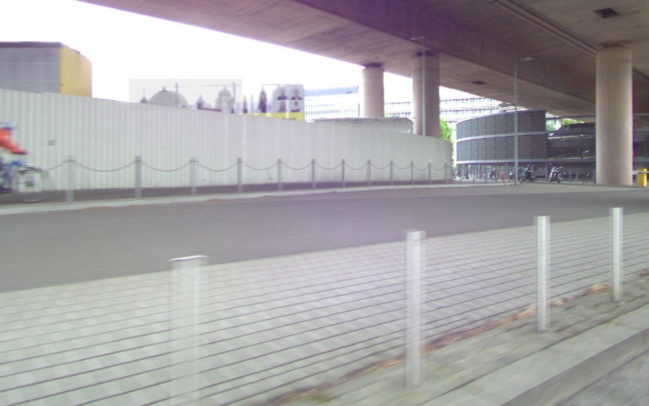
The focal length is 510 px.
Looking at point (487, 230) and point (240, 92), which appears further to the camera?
point (240, 92)

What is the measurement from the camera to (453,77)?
45590 millimetres

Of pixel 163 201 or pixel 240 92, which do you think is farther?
pixel 240 92

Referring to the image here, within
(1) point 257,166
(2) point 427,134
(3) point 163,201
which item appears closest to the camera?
(3) point 163,201

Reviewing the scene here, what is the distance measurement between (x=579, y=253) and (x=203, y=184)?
1210 cm

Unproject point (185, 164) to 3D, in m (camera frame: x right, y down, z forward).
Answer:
(-4.50, -1.20, 16.21)

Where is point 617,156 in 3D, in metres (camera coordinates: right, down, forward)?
(18.54, -2.90, 33.00)

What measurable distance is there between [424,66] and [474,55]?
36.2 ft

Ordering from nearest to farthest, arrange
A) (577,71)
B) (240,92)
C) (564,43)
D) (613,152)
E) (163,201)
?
1. (163,201)
2. (240,92)
3. (613,152)
4. (564,43)
5. (577,71)

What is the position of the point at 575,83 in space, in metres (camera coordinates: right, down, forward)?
(26.29, -12.13, 53.93)

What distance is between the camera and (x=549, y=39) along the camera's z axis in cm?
4260

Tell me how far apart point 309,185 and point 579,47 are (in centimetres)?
3823

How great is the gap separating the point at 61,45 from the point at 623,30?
103 feet

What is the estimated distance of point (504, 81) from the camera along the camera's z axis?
4737cm

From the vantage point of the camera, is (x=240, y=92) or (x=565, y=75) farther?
(x=565, y=75)

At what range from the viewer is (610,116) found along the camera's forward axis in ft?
109

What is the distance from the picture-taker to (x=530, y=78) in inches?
1822

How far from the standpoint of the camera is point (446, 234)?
352 inches

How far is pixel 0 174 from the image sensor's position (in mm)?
9824

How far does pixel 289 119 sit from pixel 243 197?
7.91 meters

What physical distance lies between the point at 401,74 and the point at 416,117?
926 cm

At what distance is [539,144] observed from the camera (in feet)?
164

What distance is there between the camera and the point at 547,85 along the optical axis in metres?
49.9
